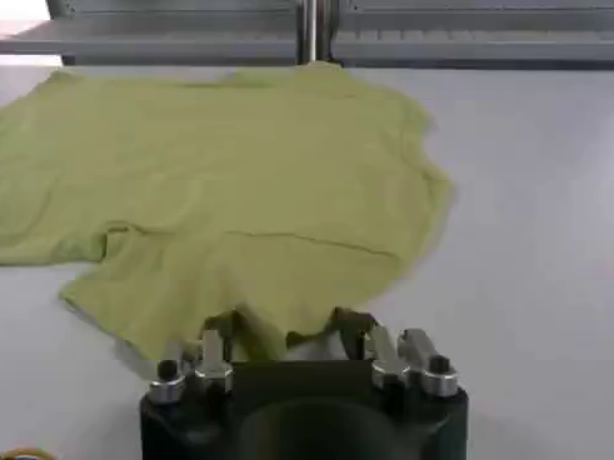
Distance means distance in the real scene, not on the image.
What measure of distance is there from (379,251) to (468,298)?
64mm

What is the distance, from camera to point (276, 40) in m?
1.068

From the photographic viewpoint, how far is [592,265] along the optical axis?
286mm

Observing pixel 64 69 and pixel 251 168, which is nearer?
pixel 251 168

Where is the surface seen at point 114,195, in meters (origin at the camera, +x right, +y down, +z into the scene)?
(-0.163, -0.029, 0.340)

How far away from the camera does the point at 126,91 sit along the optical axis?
1.801ft

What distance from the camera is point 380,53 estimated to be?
1.040 meters

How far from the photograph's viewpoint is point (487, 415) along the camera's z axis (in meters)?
0.201

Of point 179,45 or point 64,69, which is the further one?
point 179,45

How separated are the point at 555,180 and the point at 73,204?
0.412 metres

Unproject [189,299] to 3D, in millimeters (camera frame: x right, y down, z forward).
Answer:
(-73, 43, 250)

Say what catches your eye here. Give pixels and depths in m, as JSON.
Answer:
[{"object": "T-shirt", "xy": [249, 163], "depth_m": 0.389}]

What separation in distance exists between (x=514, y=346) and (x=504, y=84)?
1.499ft

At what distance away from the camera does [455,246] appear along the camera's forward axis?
0.300 meters

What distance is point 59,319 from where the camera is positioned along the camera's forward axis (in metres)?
0.243

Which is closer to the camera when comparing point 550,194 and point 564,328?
point 564,328

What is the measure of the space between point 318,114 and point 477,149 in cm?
17.5

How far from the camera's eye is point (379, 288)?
26.6 cm
